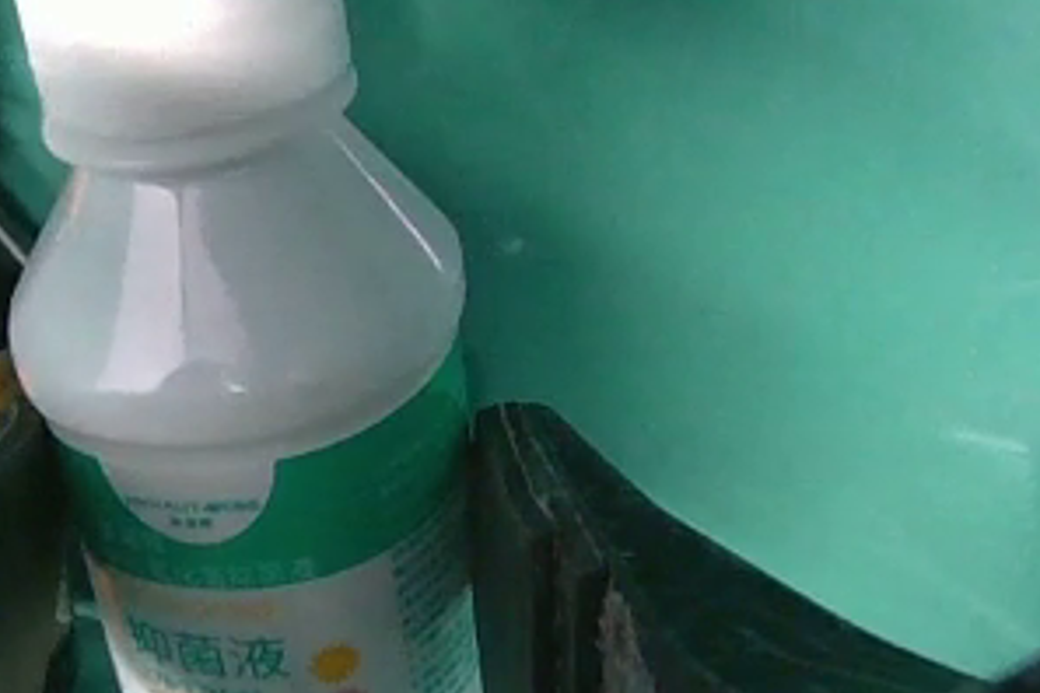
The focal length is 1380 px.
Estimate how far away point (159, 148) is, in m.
0.117
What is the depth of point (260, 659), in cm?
13.3
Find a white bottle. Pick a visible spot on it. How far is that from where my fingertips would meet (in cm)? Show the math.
Where the fingertips would meet: at (274, 424), depth ≈ 14.9 cm
White bottle: at (243, 292), depth ≈ 11.9 cm
Ahead = object depth − fingertip depth = 11.9 − 14.9 = -3.0 cm
Right of the fingertips ≈ -0.1 cm
Down from the fingertips ≈ -1.5 cm
Total distance = √(ahead² + right² + down²) = √((-3.0)² + (-0.1)² + (-1.5)²) = 3.4 cm
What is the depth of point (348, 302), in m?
0.121
